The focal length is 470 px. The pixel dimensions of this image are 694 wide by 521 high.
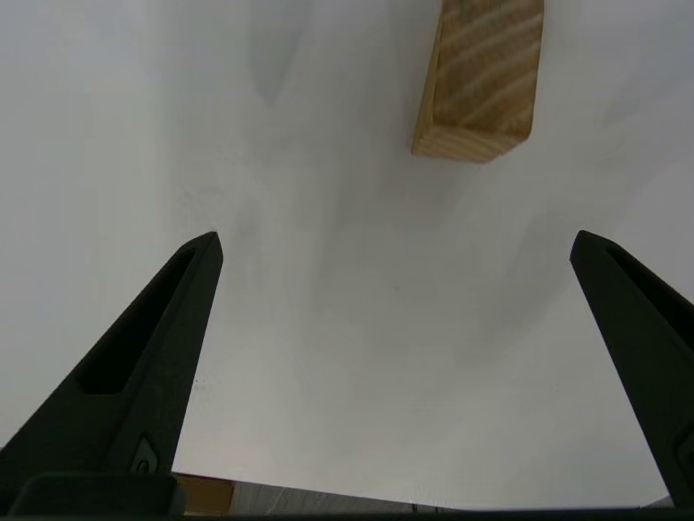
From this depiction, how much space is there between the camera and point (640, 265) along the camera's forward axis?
0.101 m

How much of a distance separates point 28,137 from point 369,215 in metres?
0.113

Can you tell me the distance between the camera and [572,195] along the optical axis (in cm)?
15.2

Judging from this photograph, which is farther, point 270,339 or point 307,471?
point 307,471

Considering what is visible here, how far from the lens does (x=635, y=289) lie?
0.095m

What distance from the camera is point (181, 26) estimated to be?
12.5 cm

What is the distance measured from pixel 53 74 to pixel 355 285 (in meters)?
0.122

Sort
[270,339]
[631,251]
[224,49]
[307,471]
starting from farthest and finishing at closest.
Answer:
[307,471], [270,339], [631,251], [224,49]

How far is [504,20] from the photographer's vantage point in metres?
0.109

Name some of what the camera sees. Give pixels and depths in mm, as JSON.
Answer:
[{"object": "wedge", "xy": [480, 82], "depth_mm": 111}]

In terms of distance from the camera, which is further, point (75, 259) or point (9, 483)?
point (75, 259)

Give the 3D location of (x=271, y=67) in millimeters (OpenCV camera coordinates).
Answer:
(-21, -53, 131)

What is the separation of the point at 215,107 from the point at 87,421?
99mm

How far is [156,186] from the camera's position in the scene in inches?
6.47

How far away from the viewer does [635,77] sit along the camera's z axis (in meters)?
0.123

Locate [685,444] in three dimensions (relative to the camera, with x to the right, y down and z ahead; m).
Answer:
(0.060, 0.033, 0.079)

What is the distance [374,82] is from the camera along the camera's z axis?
131 mm

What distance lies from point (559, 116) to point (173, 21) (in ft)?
0.359
